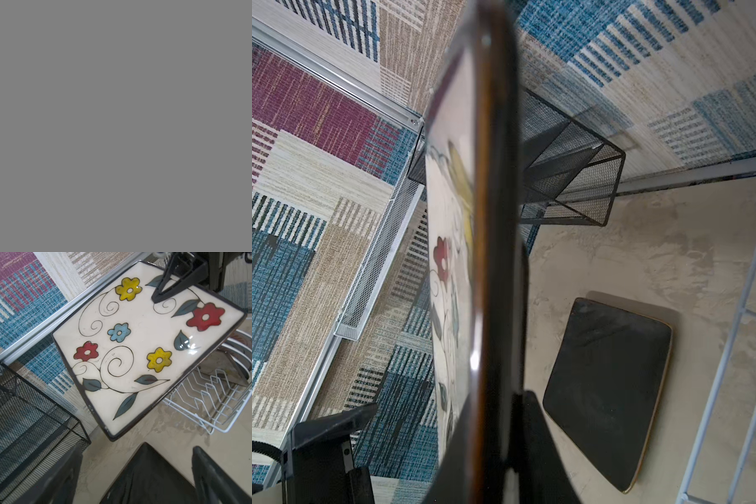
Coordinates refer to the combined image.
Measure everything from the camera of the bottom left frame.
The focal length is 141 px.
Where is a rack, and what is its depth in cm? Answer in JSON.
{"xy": [215, 400], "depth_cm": 41.8}
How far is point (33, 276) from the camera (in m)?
0.37
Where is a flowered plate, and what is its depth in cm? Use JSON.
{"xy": [138, 350], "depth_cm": 18.9}
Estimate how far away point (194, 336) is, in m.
0.17
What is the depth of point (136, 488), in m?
0.35
